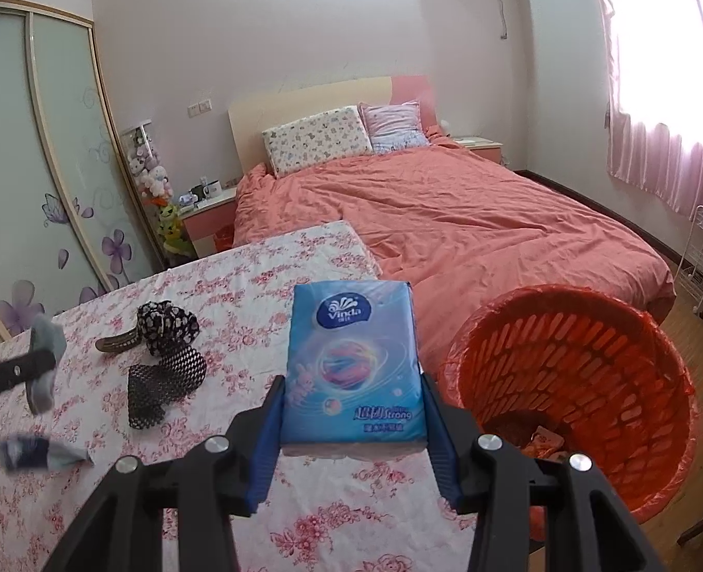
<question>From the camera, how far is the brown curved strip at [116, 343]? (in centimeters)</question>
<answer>33.4 cm.</answer>
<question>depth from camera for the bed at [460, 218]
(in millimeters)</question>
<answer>1064 mm.</answer>
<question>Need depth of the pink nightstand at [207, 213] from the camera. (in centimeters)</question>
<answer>186.6 cm.</answer>
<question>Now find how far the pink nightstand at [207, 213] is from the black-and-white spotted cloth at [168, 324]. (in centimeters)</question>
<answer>180.3 cm.</answer>
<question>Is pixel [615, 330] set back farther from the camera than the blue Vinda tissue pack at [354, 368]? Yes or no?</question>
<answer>Yes.</answer>
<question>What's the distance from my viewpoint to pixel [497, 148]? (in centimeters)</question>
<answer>213.0 cm.</answer>
